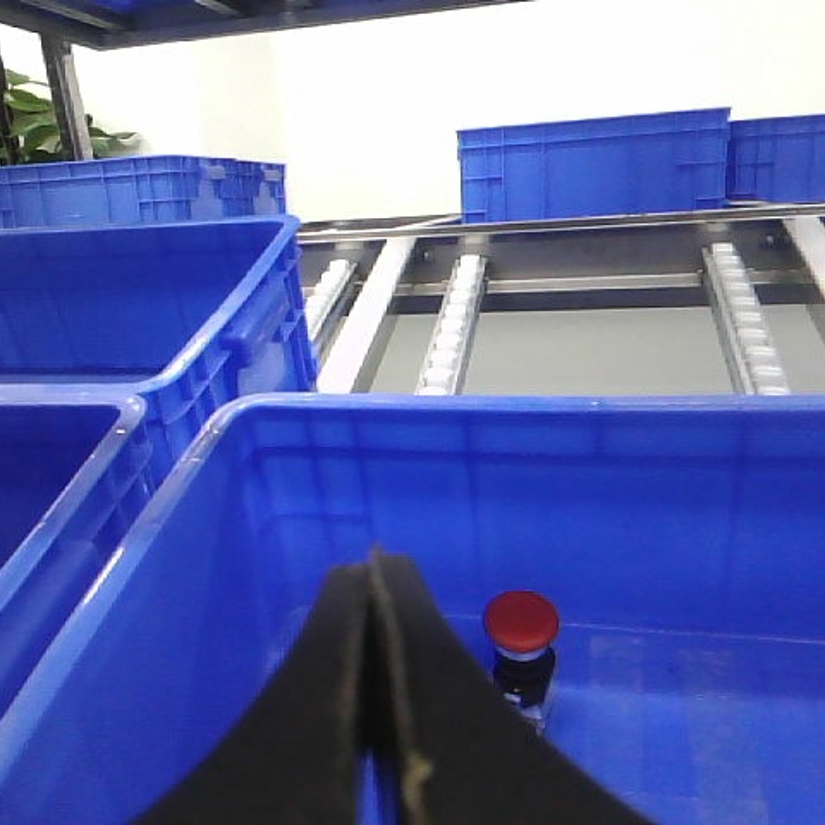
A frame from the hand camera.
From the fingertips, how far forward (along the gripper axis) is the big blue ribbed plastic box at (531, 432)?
Approx. 30.9 centimetres.

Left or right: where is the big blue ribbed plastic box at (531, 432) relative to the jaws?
Easy: right.

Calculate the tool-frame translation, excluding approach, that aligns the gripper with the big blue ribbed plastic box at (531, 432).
Move the gripper 9.1 centimetres right and 10.4 centimetres down.

